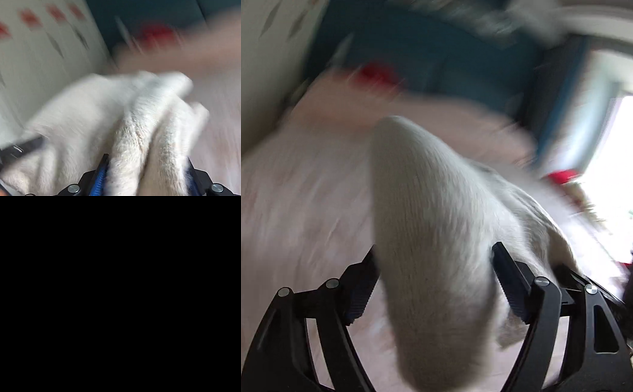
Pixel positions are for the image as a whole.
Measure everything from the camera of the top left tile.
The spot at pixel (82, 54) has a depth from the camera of 176 cm.
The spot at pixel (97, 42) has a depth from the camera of 200 cm.
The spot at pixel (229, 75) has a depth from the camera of 58 cm.
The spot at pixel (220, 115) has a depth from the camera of 39 cm.
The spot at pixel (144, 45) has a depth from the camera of 127 cm.
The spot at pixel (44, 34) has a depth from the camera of 139 cm.
